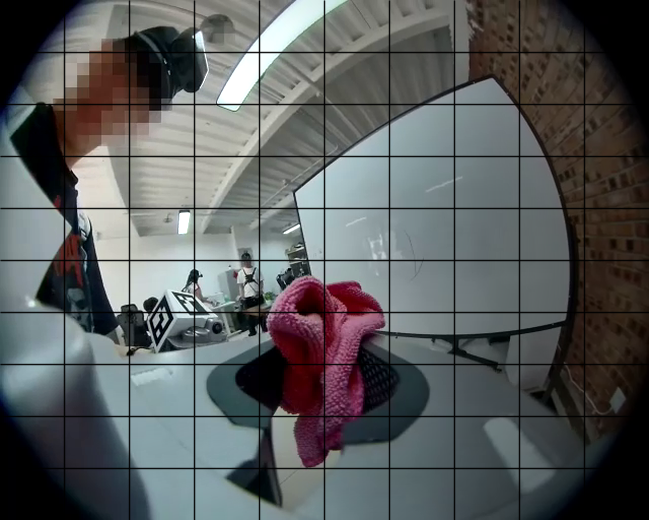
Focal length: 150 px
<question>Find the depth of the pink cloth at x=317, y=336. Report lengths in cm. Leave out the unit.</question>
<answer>7.1</answer>
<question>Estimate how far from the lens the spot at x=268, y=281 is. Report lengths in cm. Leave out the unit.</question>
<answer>454.4</answer>
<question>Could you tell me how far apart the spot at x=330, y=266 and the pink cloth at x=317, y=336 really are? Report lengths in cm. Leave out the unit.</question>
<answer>76.1</answer>
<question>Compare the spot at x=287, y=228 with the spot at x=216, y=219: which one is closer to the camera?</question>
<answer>spot at x=216, y=219</answer>
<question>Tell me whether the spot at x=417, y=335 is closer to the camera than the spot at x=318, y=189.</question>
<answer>yes</answer>
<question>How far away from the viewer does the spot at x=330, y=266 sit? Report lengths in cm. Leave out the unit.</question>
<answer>83.0</answer>
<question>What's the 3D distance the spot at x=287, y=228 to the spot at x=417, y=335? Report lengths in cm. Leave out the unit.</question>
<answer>459.3</answer>
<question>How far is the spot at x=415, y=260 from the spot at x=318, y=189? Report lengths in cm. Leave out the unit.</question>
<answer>60.9</answer>
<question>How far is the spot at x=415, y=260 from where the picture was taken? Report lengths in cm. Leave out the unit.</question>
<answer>52.5</answer>
